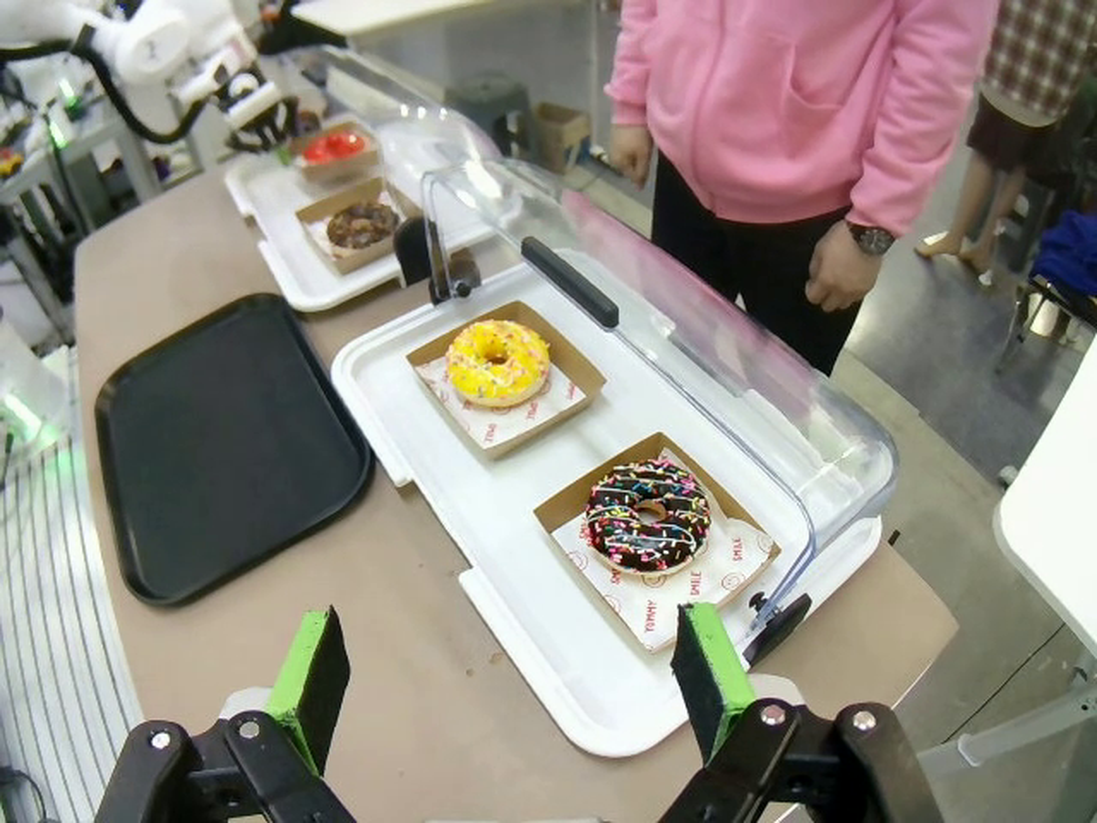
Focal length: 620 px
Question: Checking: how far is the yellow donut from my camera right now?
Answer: 21.8 in

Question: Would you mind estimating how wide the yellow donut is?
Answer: 3.5 in

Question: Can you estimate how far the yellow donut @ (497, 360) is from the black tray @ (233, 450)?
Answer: 10.6 in

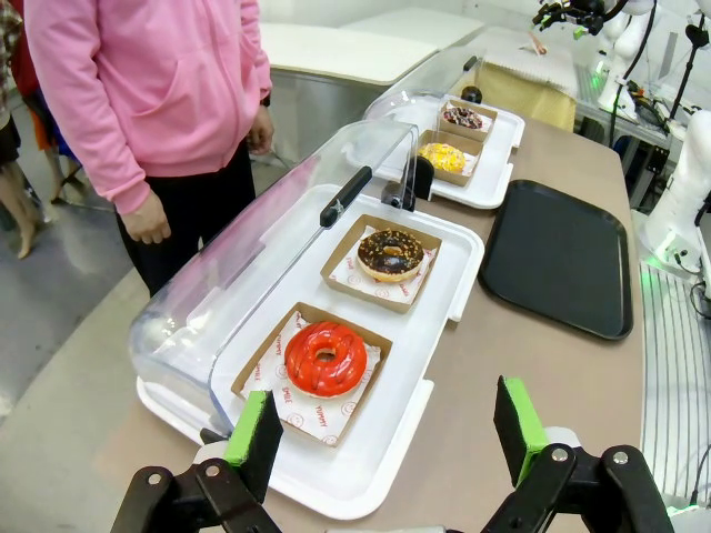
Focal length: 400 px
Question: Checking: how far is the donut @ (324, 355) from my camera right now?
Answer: 17.9 in

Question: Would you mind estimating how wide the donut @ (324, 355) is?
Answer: 3.6 in

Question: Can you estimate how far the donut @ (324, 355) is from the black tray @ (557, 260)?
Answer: 16.6 in

